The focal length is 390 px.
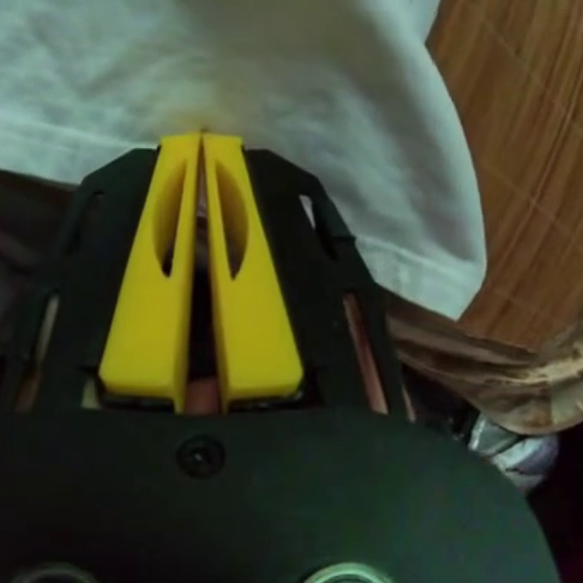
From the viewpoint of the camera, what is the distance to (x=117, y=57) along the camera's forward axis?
0.531ft

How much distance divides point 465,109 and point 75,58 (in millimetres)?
267

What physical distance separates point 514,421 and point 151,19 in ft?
2.495

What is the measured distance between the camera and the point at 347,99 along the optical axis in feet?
0.690

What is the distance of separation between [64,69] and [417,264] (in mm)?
248

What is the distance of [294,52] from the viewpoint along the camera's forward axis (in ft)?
0.624

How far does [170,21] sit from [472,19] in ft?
0.708

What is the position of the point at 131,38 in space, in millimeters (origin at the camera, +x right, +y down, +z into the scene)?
(-80, -126, 159)

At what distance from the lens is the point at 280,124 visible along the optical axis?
0.209 metres

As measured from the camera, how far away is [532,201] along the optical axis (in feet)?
1.102

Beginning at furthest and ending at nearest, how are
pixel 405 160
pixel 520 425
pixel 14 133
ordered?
1. pixel 520 425
2. pixel 405 160
3. pixel 14 133

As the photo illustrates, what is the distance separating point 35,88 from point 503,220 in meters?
0.372

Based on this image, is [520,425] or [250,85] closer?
[250,85]

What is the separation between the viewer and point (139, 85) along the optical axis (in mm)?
174

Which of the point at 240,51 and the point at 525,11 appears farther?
the point at 525,11

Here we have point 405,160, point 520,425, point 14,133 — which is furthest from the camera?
point 520,425

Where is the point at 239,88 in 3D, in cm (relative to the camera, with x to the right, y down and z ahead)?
(-2.6, -10.9, 19.2)

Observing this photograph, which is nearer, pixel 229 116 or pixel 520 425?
pixel 229 116

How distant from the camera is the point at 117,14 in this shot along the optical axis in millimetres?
149

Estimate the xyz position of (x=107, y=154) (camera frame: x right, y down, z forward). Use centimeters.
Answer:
(-9.8, -7.0, 18.6)

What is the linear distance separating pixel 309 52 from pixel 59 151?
152 millimetres

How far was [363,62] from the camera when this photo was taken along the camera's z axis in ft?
0.644

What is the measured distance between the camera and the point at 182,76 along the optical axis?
7.05 inches
